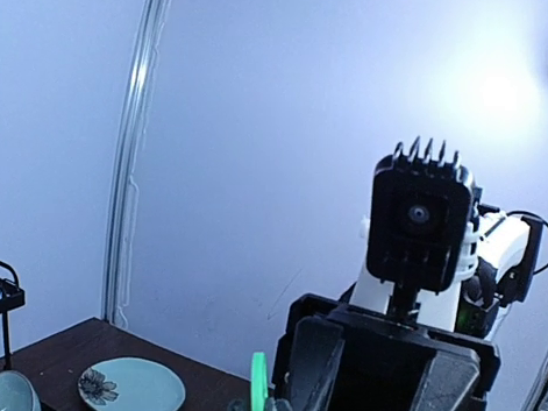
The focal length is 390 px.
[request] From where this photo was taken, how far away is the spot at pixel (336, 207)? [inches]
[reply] 29.6 in
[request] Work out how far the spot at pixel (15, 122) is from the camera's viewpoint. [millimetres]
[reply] 581 mm
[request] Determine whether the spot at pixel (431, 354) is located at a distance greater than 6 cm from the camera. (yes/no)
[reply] yes
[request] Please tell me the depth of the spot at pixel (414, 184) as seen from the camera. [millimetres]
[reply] 130 mm
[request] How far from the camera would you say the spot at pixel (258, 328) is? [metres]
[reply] 0.819 m
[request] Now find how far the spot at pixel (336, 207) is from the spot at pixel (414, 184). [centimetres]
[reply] 62.5 cm
